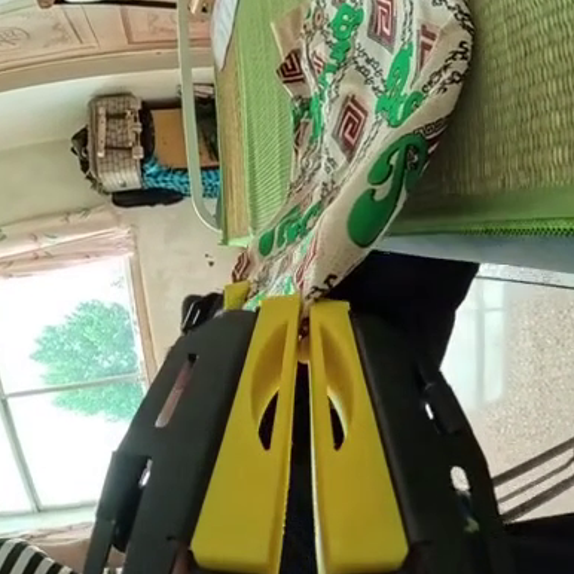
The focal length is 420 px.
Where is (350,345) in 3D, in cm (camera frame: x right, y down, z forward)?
(1.5, 1.4, 10.0)

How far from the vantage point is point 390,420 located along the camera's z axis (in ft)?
0.26

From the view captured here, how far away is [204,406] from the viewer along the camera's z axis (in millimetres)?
83

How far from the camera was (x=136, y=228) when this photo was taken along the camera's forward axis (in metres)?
2.99

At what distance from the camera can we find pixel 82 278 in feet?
9.93

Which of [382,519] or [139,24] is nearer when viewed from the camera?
[382,519]

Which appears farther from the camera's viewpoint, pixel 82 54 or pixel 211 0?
pixel 82 54

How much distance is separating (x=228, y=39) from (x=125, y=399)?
10.070ft

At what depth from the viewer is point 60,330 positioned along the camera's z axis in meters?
3.05

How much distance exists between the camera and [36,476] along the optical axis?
3.16m

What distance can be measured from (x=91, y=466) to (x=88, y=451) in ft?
0.50

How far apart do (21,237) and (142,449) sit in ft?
10.66

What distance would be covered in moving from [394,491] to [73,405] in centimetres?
371.2

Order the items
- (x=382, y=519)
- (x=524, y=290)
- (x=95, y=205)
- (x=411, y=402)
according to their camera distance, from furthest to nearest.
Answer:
1. (x=95, y=205)
2. (x=524, y=290)
3. (x=411, y=402)
4. (x=382, y=519)

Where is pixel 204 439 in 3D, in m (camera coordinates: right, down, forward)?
(-0.016, 0.029, 0.076)

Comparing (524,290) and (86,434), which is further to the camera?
(86,434)

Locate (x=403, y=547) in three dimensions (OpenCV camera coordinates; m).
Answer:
(0.019, 0.042, 0.058)

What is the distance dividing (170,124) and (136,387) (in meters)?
2.07

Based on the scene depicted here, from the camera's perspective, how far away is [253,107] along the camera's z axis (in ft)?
2.37

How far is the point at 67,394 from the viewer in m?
3.15

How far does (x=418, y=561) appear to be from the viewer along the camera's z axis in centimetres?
5.6

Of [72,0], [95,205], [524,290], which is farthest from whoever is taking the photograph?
[95,205]

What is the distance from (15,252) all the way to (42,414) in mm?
1384
